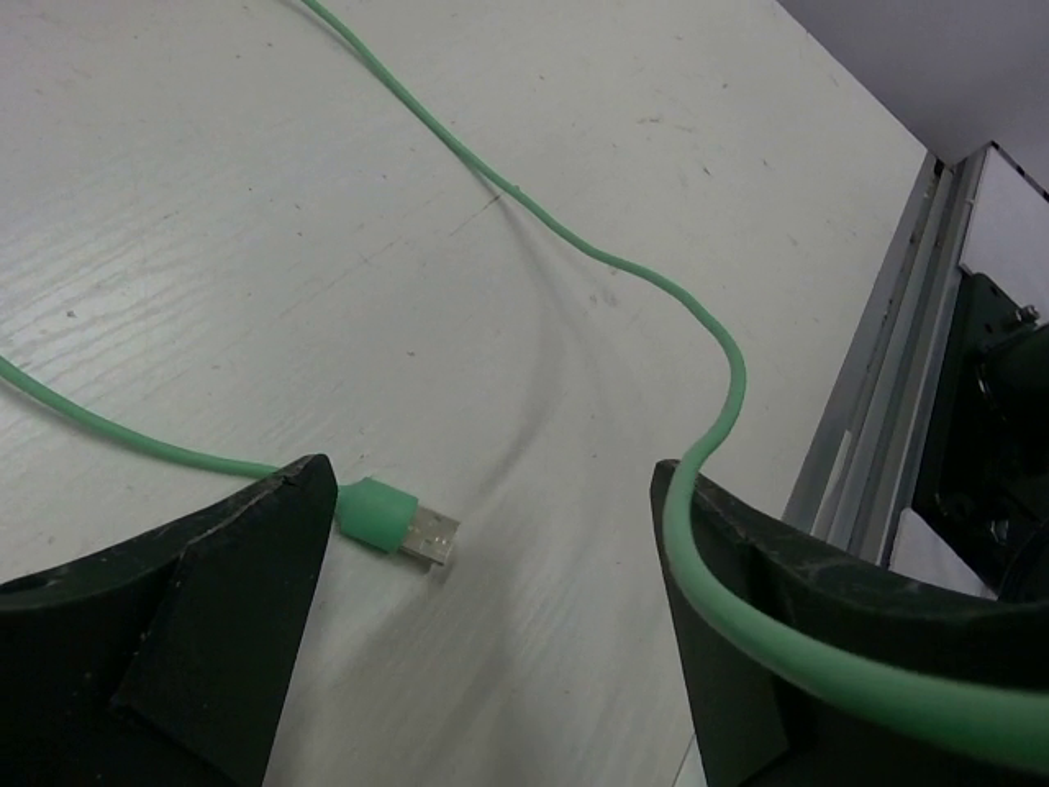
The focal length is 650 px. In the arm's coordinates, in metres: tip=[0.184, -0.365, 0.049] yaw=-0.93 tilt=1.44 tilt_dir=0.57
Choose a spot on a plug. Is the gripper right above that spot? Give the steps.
Plug: at (384, 517)
Spot straight below the gripper: (442, 513)
Error right in the picture ≈ -0.016 m
Error up in the picture ≈ -0.004 m
Picture right, in the arm's axes = (cos(yaw), sin(yaw)) = (cos(-0.93), sin(-0.93)) = (0.598, -0.802)
Picture up, in the arm's axes = (-sin(yaw), cos(yaw)) = (0.802, 0.598)
Move = error right × picture right + error up × picture up = -0.016 × (0.598, -0.802) + (-0.004) × (0.802, 0.598) = (-0.013, 0.010) m
Goal = tip + move = (0.184, -0.365) + (-0.013, 0.010) = (0.171, -0.355) m
Distance to move = √((-0.013)² + 0.010²) = 0.016 m
Lined up (within 0.02 m)? 0.016 < 0.02, so yes
